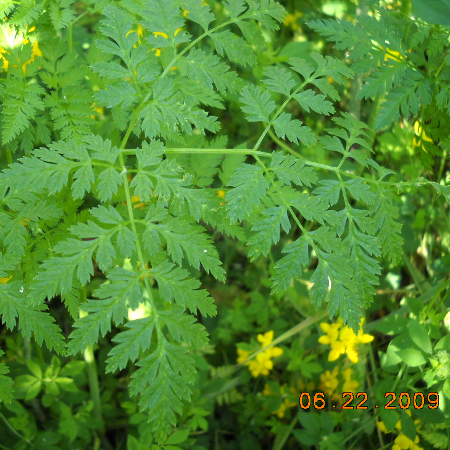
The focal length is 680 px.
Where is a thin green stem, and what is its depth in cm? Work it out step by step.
Position in the image: (270, 155)
Edge pixels: (123, 150), (437, 185)
Size in pixels = √((437 − 123)² + (185 − 150)²) = 316 px
Real size ≈ 14.5 cm
Depth = focal length × real size ÷ size in pixels = 680 × 14.5 ÷ 316 = 31.2 cm
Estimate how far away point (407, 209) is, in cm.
45.7
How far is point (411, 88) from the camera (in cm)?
34.3
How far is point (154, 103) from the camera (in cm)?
30.7
